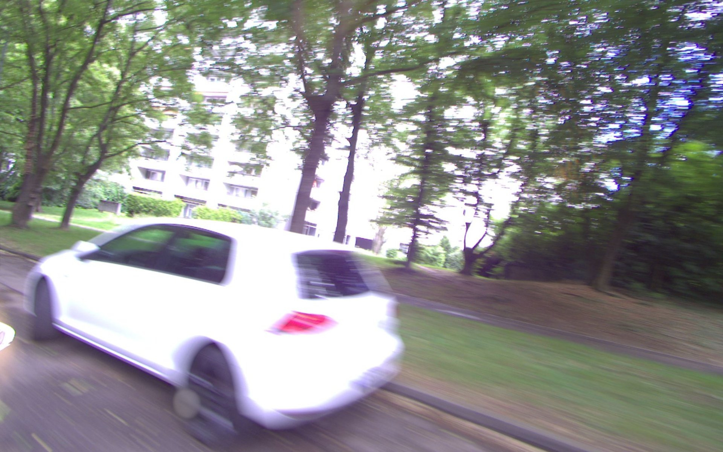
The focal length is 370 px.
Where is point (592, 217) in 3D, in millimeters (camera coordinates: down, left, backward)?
(-766, -9807, -15885)

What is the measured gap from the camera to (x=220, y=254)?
110 inches

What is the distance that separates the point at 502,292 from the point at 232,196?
38827 mm

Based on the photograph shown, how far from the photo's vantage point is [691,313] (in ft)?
36.6

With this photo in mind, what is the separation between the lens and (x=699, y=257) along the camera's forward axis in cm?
1442

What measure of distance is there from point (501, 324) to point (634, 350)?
2.75 meters

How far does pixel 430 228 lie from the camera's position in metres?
16.0

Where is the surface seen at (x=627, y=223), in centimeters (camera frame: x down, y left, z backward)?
(-43, -944, -1325)

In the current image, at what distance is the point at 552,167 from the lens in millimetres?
10216

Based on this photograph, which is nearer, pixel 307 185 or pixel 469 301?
pixel 307 185

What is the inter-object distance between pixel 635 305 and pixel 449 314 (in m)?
7.52

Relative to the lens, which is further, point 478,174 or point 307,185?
point 478,174

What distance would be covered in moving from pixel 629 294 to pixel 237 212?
36.5 m

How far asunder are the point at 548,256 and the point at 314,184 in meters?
12.5

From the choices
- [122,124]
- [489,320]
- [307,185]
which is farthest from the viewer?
[122,124]

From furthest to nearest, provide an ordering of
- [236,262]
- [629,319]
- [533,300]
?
[533,300] > [629,319] > [236,262]

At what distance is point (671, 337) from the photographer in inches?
372

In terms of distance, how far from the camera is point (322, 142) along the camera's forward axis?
7.47m

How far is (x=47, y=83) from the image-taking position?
35.0 feet

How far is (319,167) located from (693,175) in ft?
46.4

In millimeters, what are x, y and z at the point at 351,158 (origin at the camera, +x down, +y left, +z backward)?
(-3065, 488, -15183)

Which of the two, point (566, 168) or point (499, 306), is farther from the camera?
point (499, 306)

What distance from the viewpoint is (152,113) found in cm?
1708
